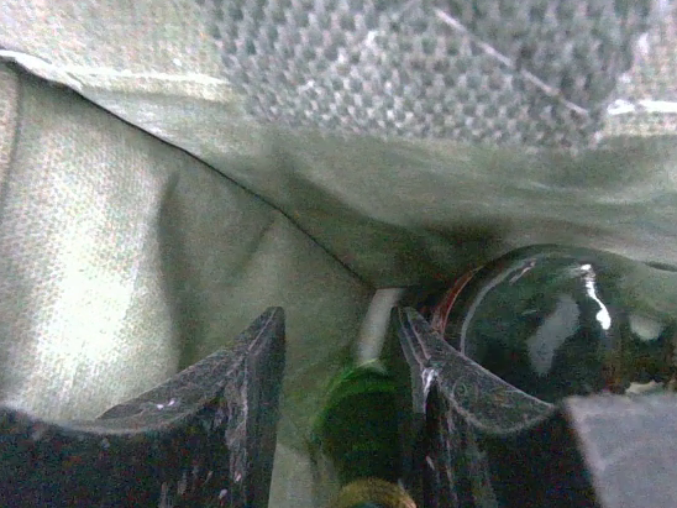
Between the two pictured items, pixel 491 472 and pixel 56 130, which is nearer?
pixel 491 472

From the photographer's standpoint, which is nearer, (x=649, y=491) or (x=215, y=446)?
(x=649, y=491)

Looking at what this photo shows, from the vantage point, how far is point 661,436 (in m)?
0.032

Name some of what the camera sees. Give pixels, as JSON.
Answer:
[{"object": "green bottle", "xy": [361, 433]}, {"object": "dark rounded bottle", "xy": [544, 321]}]

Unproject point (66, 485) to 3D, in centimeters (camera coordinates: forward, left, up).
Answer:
(4.2, 2.3, -2.0)

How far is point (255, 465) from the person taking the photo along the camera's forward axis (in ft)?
0.330

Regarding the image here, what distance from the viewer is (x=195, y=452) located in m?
0.064

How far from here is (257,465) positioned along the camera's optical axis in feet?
0.334

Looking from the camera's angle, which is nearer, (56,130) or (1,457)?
(1,457)

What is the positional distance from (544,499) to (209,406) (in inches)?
2.05

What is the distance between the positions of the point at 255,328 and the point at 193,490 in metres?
0.062

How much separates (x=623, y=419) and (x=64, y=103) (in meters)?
0.097

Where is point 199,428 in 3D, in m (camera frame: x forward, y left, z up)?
(0.067, 0.019, -0.024)

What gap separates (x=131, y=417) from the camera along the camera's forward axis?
0.071m

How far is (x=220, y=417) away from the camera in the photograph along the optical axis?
0.077 m

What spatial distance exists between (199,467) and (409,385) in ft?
0.158

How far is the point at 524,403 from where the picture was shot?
0.246 feet

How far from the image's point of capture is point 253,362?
4.00 inches
